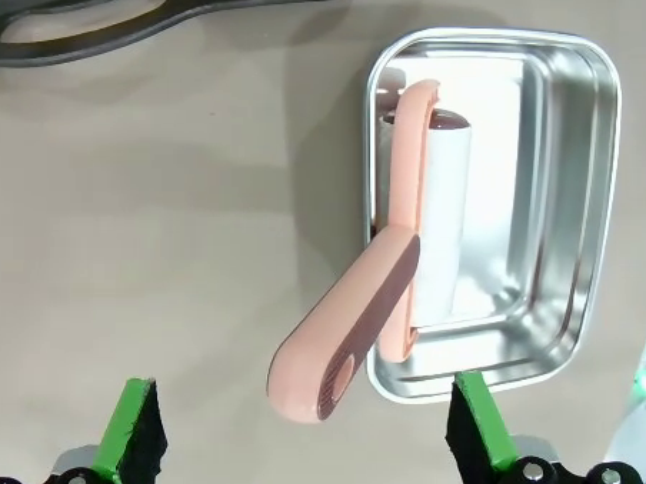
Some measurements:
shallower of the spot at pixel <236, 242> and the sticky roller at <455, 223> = The sticky roller at <455, 223>
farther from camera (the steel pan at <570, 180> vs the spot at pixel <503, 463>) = The steel pan at <570, 180>
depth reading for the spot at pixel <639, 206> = 30.4 centimetres
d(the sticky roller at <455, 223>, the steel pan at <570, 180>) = 8.3 centimetres
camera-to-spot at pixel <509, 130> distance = 26.9 centimetres
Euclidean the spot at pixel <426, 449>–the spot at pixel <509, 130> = 23.1 centimetres
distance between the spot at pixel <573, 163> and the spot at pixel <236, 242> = 18.6 centimetres
